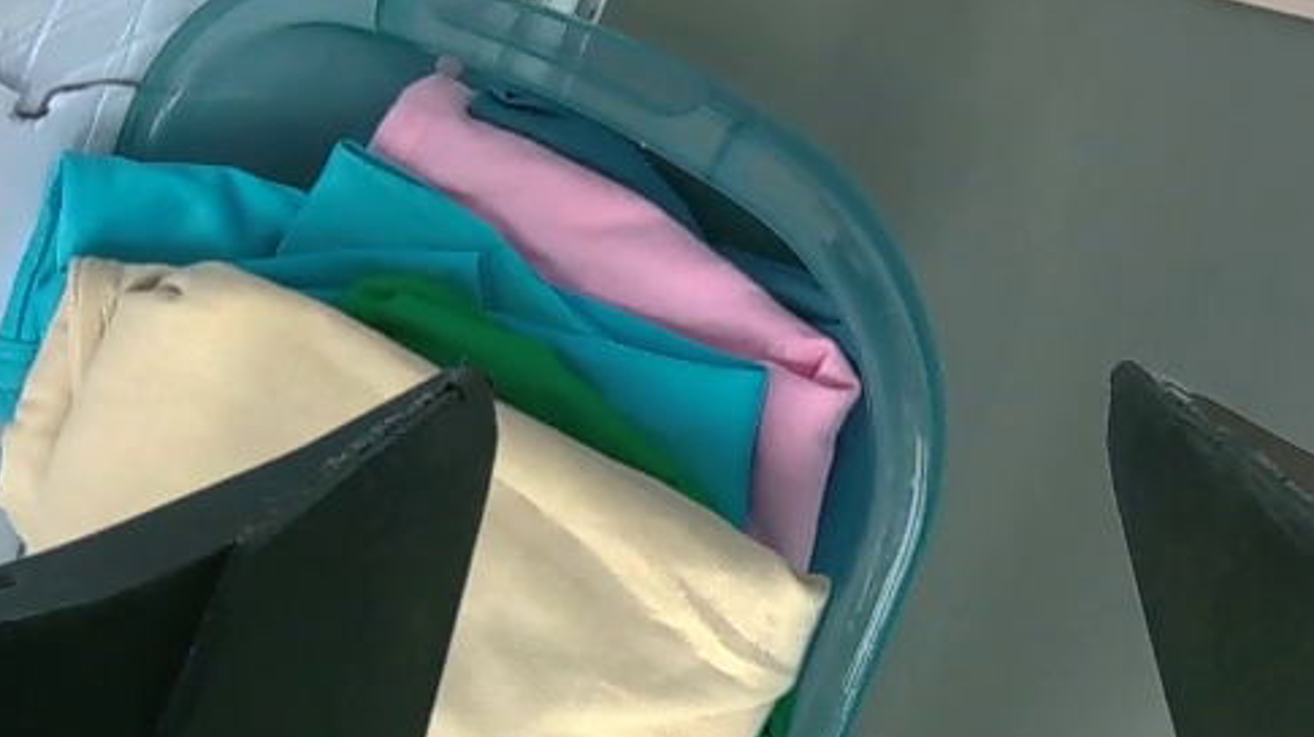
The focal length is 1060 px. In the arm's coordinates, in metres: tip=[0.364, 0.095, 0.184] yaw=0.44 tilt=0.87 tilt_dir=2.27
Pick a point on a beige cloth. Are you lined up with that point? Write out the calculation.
Beige cloth: at (632, 632)
Going straight down, the gripper lands at: (915, 328)
Gap right in the image ≈ -0.061 m
Gap up in the image ≈ -0.069 m
Image right, in the arm's axes = (cos(yaw), sin(yaw)) = (cos(0.44), sin(0.44)) = (0.905, 0.426)
Image up, in the arm's axes = (-sin(yaw), cos(yaw)) = (-0.426, 0.905)
Move = gap right × image right + gap up × image up = -0.061 × (0.905, 0.426) + (-0.069) × (-0.426, 0.905) = (-0.026, -0.088) m
Goal = tip + move = (0.364, 0.095) + (-0.026, -0.088) = (0.338, 0.007) m
Distance to move = √((-0.026)² + (-0.088)²) = 0.092 m
Lined up (within 0.02 m)? 0.092 ≥ 0.02, so no
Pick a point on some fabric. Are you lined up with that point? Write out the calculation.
Fabric: at (369, 218)
Going straight down, the gripper lands at: (915, 328)
Gap right in the image ≈ -0.161 m
Gap up in the image ≈ 0.024 m
Image right, in the arm's axes = (cos(yaw), sin(yaw)) = (cos(0.44), sin(0.44)) = (0.905, 0.426)
Image up, in the arm's axes = (-sin(yaw), cos(yaw)) = (-0.426, 0.905)
Move = gap right × image right + gap up × image up = -0.161 × (0.905, 0.426) + 0.024 × (-0.426, 0.905) = (-0.156, -0.047) m
Goal = tip + move = (0.364, 0.095) + (-0.156, -0.047) = (0.208, 0.048) m
Distance to move = √((-0.156)² + (-0.047)²) = 0.163 m
Lined up (within 0.02 m)? 0.163 ≥ 0.02, so no
